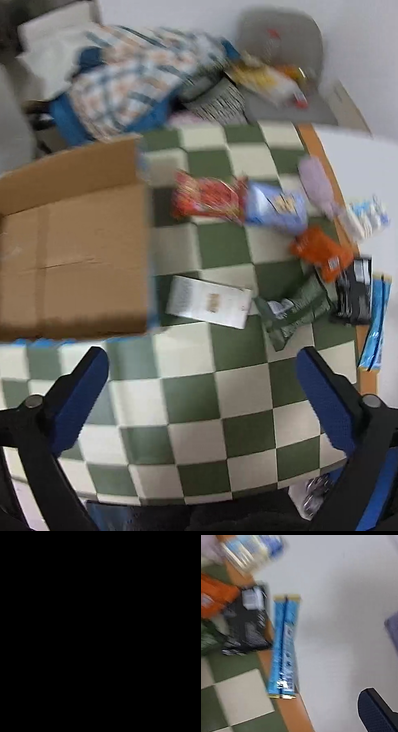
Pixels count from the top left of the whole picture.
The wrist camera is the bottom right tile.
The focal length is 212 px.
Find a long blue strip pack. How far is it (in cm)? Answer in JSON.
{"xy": [284, 646], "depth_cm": 34.3}
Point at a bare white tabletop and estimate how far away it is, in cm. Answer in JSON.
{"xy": [339, 551], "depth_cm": 40.4}
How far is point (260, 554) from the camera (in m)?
0.371
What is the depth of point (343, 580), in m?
0.388
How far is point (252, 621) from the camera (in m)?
0.359
